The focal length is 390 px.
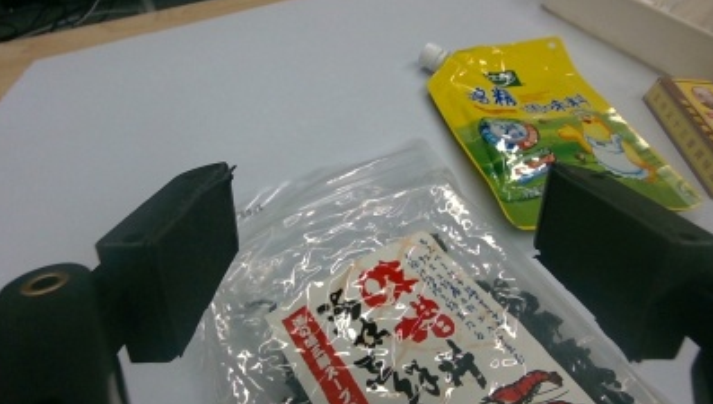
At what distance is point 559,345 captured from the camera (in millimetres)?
196

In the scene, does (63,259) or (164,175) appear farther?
(164,175)

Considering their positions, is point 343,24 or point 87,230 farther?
point 343,24

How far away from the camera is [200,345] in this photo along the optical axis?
0.611ft

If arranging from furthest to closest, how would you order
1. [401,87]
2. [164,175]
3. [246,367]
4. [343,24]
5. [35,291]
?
[343,24], [401,87], [164,175], [246,367], [35,291]

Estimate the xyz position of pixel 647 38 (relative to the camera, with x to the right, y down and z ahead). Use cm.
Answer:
(28.1, -15.8, 37.0)

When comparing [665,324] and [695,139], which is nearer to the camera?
[665,324]

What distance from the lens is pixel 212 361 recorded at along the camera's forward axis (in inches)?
7.17

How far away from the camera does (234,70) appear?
32.6cm

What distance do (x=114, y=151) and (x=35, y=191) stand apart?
1.92 inches

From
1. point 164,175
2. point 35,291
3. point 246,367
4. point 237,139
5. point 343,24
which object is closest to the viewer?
point 35,291

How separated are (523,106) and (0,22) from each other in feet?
6.475

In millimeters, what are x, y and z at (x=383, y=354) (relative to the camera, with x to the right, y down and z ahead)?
(12, 66, 168)

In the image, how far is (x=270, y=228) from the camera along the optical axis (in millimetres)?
232

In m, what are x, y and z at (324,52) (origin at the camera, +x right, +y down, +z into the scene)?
(-0.029, -0.136, 0.355)

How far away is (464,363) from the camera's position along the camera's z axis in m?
0.167

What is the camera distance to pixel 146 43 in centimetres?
34.0

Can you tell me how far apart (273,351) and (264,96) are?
0.660ft

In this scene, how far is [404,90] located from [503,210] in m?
0.146

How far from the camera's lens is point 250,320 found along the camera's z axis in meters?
0.196

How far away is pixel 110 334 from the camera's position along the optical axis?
60 millimetres

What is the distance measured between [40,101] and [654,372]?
0.426 meters

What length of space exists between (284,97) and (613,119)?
26.1cm
